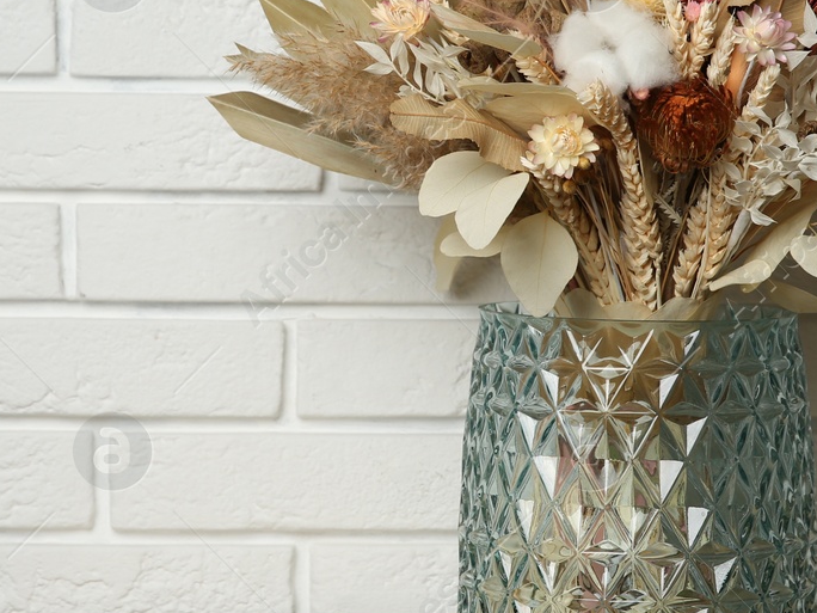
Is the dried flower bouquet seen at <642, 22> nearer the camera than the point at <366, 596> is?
Yes
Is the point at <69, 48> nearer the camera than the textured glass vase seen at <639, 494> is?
No
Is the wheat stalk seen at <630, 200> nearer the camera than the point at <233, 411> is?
Yes
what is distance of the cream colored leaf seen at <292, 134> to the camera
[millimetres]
Looks like 750mm.
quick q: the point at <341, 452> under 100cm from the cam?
Yes
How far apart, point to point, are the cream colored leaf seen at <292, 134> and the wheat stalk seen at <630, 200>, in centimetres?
Best guess: 14.6cm.
